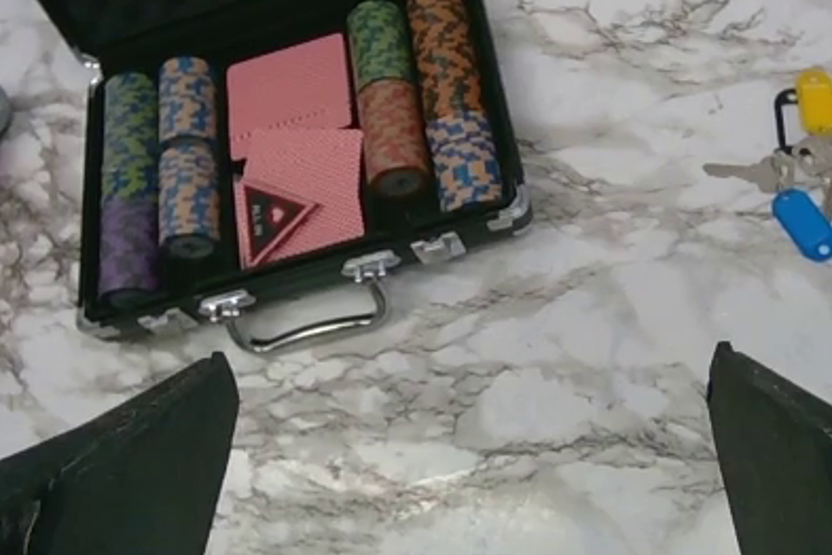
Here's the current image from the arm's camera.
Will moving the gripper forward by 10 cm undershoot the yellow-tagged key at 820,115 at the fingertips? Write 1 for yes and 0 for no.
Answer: 1
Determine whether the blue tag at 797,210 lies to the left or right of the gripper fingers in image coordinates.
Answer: right
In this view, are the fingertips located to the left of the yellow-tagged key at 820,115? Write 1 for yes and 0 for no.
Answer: 1
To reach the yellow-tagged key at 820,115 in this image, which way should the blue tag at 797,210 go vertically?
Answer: up
